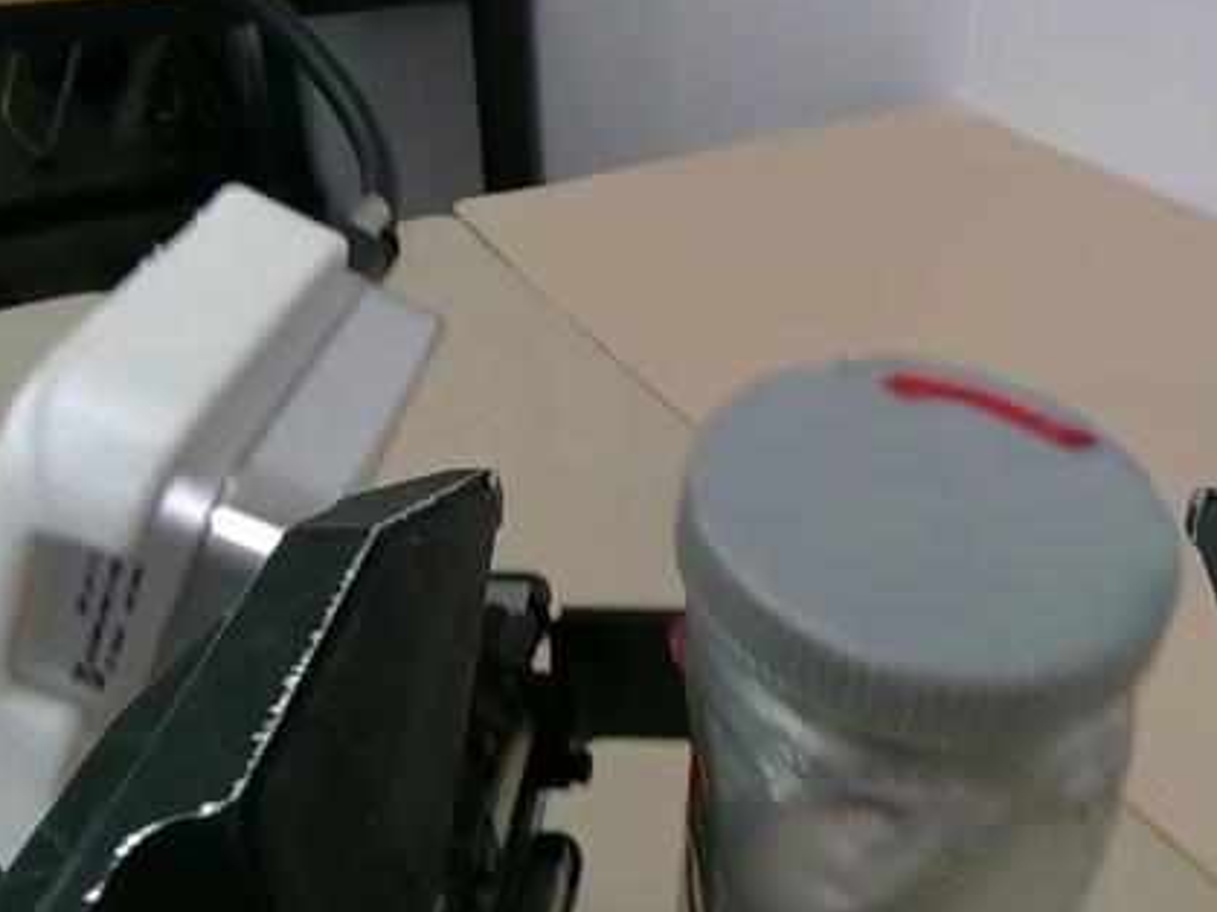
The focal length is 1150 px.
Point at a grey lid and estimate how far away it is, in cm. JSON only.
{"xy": [930, 553], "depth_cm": 8.1}
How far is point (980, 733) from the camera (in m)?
0.076
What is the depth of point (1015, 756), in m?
0.079
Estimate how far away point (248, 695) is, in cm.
6.2
